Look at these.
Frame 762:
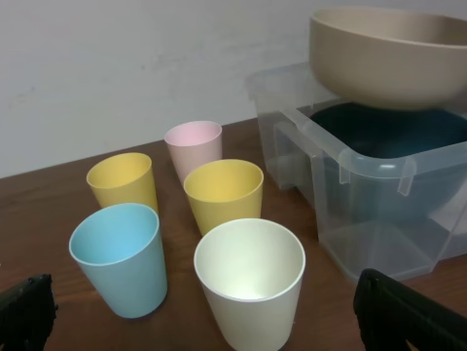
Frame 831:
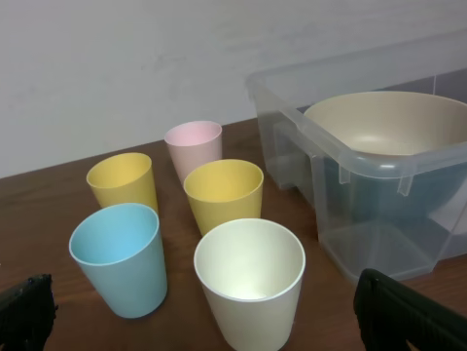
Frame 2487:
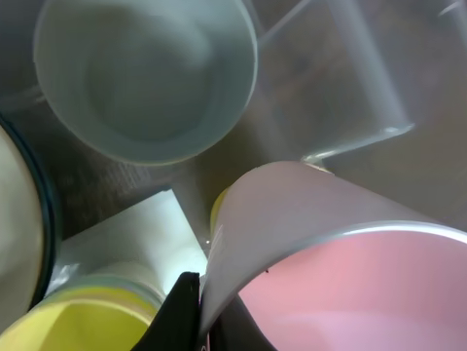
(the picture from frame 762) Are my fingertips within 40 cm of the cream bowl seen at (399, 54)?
yes
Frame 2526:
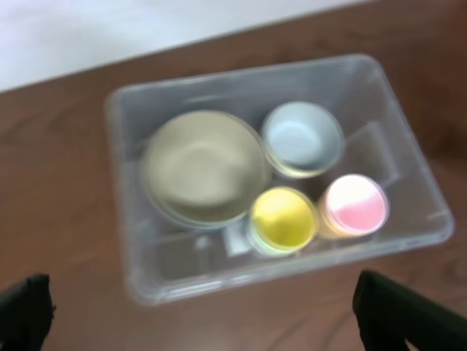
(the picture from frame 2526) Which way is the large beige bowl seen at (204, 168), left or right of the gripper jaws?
right
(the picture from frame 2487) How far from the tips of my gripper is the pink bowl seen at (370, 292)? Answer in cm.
7.3 cm
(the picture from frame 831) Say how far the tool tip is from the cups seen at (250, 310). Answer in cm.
12.0 cm
